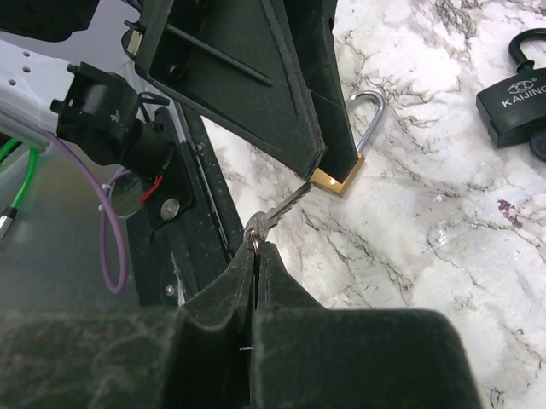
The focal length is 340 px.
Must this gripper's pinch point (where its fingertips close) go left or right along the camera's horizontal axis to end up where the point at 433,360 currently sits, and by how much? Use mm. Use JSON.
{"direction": "right", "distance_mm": 20}

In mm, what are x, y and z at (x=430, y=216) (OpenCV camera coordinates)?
(129, 8, 278)

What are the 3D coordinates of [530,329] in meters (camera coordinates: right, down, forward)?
(0.171, 0.082, 0.222)

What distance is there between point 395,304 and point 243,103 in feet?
0.69

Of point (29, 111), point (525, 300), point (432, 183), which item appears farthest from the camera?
point (29, 111)

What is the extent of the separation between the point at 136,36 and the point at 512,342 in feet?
0.94

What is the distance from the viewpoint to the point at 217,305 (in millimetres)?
80

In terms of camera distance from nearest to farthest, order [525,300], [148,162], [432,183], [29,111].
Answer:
[525,300]
[432,183]
[29,111]
[148,162]

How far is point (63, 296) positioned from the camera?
1.500ft

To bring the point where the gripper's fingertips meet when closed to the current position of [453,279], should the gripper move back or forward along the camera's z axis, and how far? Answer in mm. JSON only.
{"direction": "forward", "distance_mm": 104}

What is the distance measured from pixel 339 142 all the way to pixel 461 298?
17.0 cm

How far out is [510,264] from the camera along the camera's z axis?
0.24 metres

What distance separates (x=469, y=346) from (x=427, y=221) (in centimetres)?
9.7

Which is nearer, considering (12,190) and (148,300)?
(148,300)

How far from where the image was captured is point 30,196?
61.3cm

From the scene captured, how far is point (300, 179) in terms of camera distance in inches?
13.73

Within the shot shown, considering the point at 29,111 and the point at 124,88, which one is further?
the point at 124,88

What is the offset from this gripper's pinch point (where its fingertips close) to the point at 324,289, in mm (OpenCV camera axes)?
(49, 54, 148)

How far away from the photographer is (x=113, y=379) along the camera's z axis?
30 millimetres

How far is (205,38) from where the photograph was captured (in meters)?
0.14

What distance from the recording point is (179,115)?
49.4cm

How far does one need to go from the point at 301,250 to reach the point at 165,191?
0.695 ft

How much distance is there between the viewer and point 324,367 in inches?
1.18

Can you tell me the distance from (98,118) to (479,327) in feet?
1.27

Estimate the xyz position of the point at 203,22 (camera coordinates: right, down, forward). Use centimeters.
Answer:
(-3.0, -7.6, 13.7)

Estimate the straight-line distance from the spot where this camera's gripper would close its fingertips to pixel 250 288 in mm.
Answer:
56

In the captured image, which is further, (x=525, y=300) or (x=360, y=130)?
(x=360, y=130)
